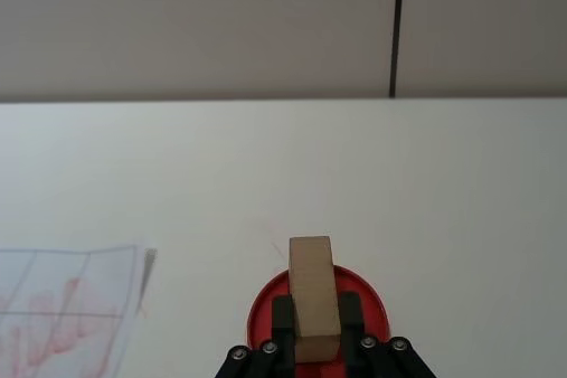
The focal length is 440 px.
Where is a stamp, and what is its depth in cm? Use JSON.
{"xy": [313, 292], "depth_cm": 17.3}
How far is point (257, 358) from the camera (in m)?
0.143
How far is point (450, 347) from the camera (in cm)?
22.2
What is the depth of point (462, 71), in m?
0.338
